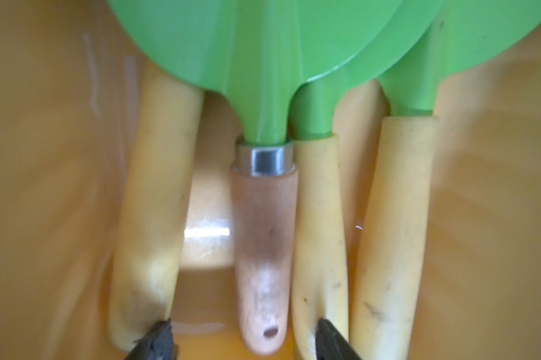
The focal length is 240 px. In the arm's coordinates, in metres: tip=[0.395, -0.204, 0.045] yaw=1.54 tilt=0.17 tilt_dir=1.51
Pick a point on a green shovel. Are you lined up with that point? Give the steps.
Green shovel: pixel (262, 243)
Spot straight below the gripper: (242, 332)
Gap right in the picture ≈ 0.007 m
Gap up in the picture ≈ 0.040 m
Picture right, in the arm's axes = (cos(yaw), sin(yaw)) = (cos(1.54), sin(1.54)) = (0.031, 1.000)
Picture up, in the arm's axes = (-sin(yaw), cos(yaw)) = (-1.000, 0.031)
Move = gap right · picture right + gap up · picture up = 0.007 · (0.031, 1.000) + 0.040 · (-1.000, 0.031) = (-0.040, 0.008) m
Goal = tip + move = (0.395, -0.204) + (-0.040, 0.008) = (0.355, -0.196) m
Length of the move = √((-0.040)² + 0.008²) = 0.041 m
Lined up (within 0.02 m)? 0.041 ≥ 0.02, so no
